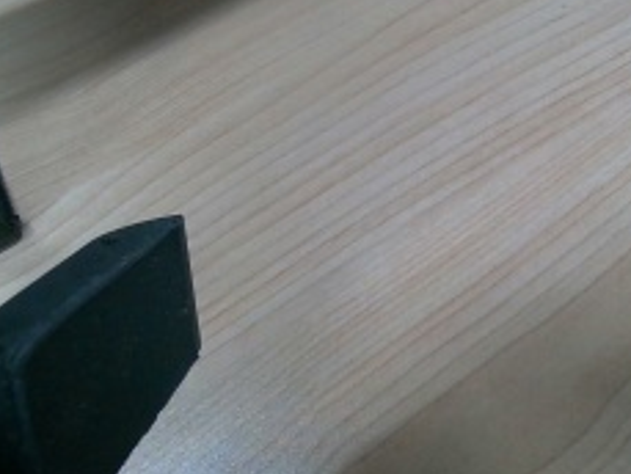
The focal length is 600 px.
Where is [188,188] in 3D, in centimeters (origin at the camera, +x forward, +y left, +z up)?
(11.3, 2.2, 0.9)

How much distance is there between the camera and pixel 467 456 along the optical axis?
0.239ft

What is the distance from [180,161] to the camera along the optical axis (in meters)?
0.118

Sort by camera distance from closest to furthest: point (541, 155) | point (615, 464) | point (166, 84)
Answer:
point (615, 464)
point (541, 155)
point (166, 84)

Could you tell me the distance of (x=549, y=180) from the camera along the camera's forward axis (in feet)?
0.305

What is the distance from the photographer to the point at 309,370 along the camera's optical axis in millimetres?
86

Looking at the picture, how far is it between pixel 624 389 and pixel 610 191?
33 mm

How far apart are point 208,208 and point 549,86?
2.60 inches

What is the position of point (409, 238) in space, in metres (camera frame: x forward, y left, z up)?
(0.094, -0.015, 0.000)

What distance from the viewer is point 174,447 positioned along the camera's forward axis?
8.5 centimetres

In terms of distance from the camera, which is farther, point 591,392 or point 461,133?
point 461,133

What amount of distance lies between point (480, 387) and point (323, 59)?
7.8cm

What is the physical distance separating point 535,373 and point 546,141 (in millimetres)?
42

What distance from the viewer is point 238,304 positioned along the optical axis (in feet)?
0.314

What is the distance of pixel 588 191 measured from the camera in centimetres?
9.0

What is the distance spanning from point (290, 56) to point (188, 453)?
82mm

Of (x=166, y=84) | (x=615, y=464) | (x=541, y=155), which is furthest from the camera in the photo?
(x=166, y=84)

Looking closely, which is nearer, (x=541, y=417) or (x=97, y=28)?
(x=541, y=417)

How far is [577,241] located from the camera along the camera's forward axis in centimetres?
8.5

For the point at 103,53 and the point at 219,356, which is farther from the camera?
the point at 103,53

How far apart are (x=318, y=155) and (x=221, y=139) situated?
0.021m

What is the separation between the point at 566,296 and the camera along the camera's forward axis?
0.081m

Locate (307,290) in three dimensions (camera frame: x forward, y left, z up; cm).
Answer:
(9.4, 0.1, -0.8)
